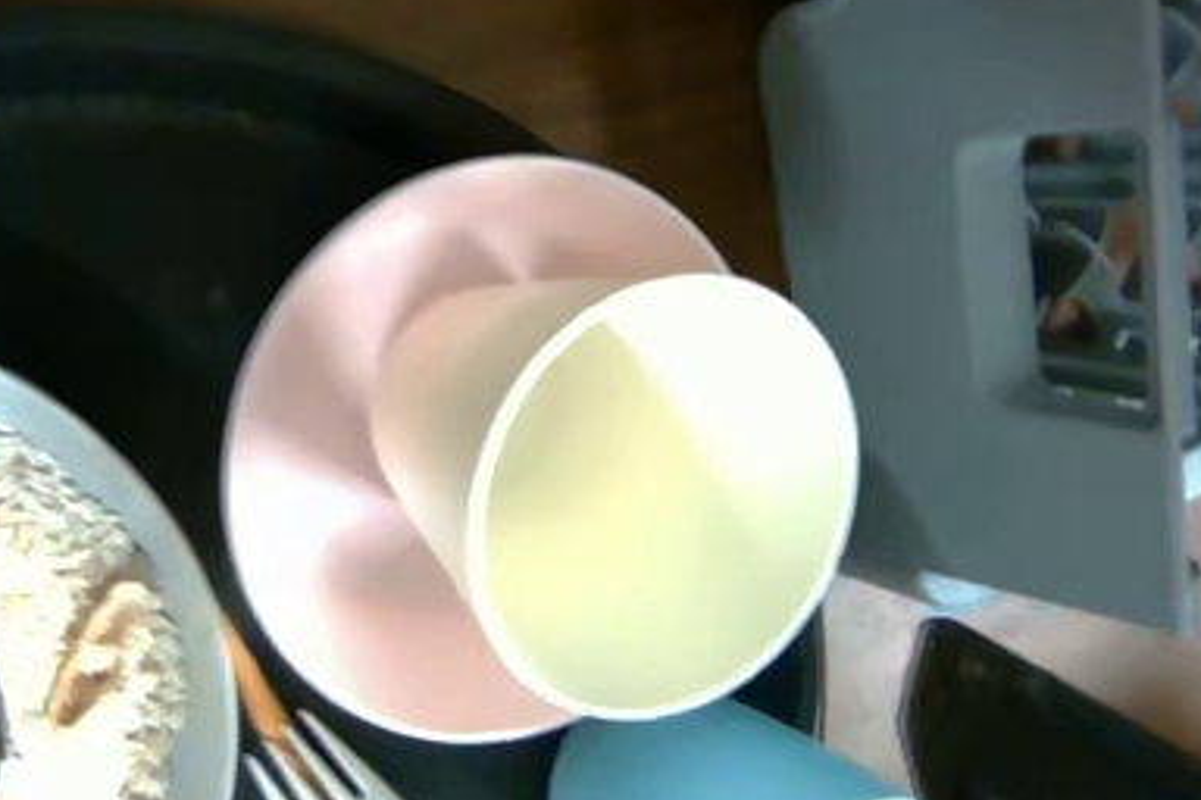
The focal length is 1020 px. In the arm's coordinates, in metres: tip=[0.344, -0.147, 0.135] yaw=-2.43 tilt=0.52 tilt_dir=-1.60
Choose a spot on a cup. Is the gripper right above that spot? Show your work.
Cup: at (661, 492)
Where the gripper would land: (258, 459)
Error right in the picture ≈ 0.079 m
Error up in the picture ≈ -0.010 m
Picture right, in the arm's axes = (cos(yaw), sin(yaw)) = (cos(-2.43), sin(-2.43)) = (-0.757, -0.653)
Picture up, in the arm's axes = (-sin(yaw), cos(yaw)) = (0.653, -0.757)
Move = error right × picture right + error up × picture up = 0.079 × (-0.757, -0.653) + (-0.010) × (0.653, -0.757) = (-0.066, -0.044) m
Goal = tip + move = (0.344, -0.147) + (-0.066, -0.044) = (0.278, -0.191) m
Length of the move = √((-0.066)² + (-0.044)²) = 0.079 m
Lined up (within 0.02 m)? 0.079 ≥ 0.02, so no
